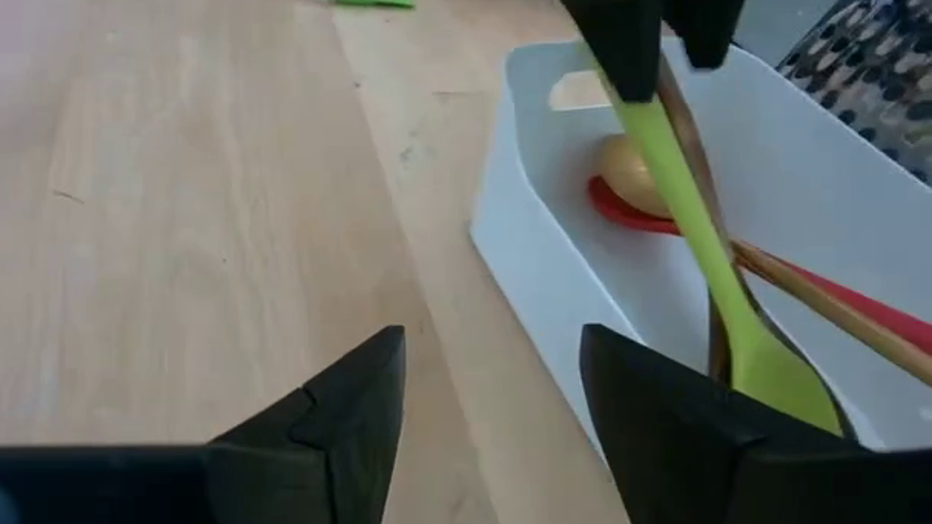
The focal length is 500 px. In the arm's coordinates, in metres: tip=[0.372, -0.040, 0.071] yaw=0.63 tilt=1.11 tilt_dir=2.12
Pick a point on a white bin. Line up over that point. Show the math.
White bin: pixel (828, 205)
Spot straight below the gripper: (436, 470)
Error right in the image ≈ 0.155 m
Error up in the image ≈ 0.097 m
Image right, in the arm's axes = (cos(yaw), sin(yaw)) = (cos(0.63), sin(0.63)) = (0.808, 0.589)
Image up, in the arm's axes = (-sin(yaw), cos(yaw)) = (-0.589, 0.808)
Move = error right * image right + error up * image up = 0.155 * (0.808, 0.589) + 0.097 * (-0.589, 0.808) = (0.068, 0.170) m
Goal = tip + move = (0.372, -0.040) + (0.068, 0.170) = (0.440, 0.130) m
Distance to move = sqrt(0.068^2 + 0.170^2) = 0.183 m
Lined up to begin with (within 0.02 m)? 0.183 >= 0.02, so no
